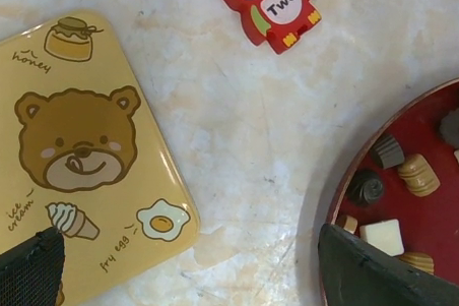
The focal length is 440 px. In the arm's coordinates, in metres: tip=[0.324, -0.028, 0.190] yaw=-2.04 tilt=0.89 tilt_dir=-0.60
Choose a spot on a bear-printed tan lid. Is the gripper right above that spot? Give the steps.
Bear-printed tan lid: pixel (11, 146)
Going straight down, the gripper lands at: (153, 209)
Offset right in the image: about -0.095 m
Offset up in the image: about 0.042 m
Image right, in the arm's axes = (cos(yaw), sin(yaw)) = (cos(-2.04), sin(-2.04)) = (-0.452, -0.892)
Image up, in the arm's axes = (-sin(yaw), cos(yaw)) = (0.892, -0.452)
Move = offset right * image right + offset up * image up = -0.095 * (-0.452, -0.892) + 0.042 * (0.892, -0.452) = (0.080, 0.066) m
Target = tip + move = (0.324, -0.028) + (0.080, 0.066) = (0.404, 0.038) m
Distance to move = sqrt(0.080^2 + 0.066^2) = 0.104 m
Lined up (within 0.02 m)? 0.104 >= 0.02, so no
